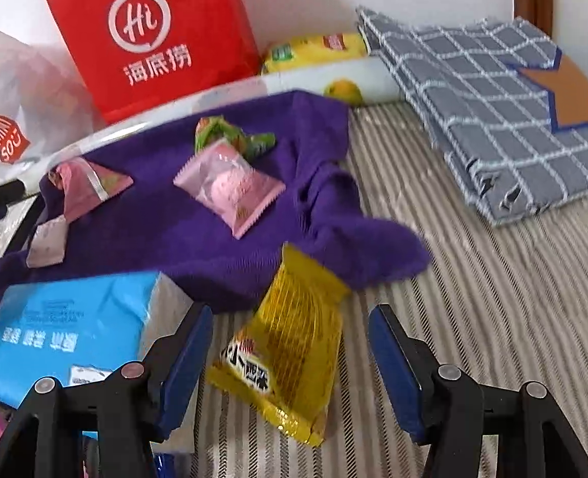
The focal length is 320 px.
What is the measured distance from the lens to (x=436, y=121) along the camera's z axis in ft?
0.72

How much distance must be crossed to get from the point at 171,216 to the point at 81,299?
12.6 centimetres

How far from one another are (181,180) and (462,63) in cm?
30.4

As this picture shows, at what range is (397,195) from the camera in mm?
224

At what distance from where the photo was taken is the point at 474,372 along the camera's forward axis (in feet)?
0.43

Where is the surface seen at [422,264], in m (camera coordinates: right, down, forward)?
(0.076, 0.016, 0.176)

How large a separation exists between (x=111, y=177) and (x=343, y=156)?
0.23 meters

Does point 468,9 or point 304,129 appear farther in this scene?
point 468,9

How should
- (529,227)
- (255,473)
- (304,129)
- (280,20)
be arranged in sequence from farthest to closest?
(280,20) → (304,129) → (529,227) → (255,473)

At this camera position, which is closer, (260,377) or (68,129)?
(260,377)

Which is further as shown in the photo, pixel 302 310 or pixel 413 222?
pixel 413 222

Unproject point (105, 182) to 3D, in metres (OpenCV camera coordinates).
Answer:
(-0.192, -0.056, 0.277)

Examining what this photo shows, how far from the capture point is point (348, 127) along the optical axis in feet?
0.97

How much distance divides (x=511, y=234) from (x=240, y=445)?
0.682 ft

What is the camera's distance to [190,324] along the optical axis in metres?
0.10

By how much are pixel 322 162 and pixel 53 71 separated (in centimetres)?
43.7

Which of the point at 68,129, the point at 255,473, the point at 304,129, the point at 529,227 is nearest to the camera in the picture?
the point at 255,473

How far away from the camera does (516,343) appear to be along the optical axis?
13.4 cm

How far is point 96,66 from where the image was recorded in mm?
301

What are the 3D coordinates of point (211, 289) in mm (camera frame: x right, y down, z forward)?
(-45, 28, 169)

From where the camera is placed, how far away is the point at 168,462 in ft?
0.37

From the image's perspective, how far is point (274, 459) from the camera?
125 millimetres

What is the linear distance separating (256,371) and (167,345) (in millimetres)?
55
